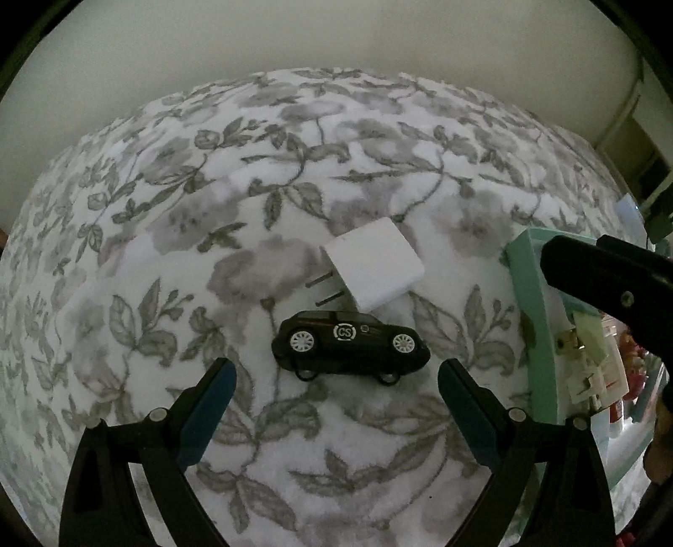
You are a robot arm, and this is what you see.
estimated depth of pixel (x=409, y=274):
125 mm
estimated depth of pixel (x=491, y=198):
171 mm
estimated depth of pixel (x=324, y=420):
124 mm
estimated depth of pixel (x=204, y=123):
216 mm
